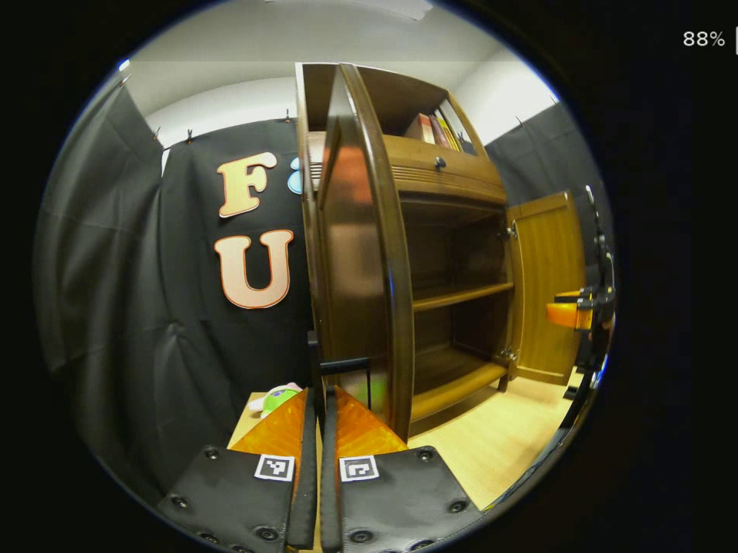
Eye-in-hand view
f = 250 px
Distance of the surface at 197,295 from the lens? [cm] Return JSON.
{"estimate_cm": 87.0}
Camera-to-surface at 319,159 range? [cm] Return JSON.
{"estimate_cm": 39.4}
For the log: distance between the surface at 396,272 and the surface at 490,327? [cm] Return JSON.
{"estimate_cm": 71.6}
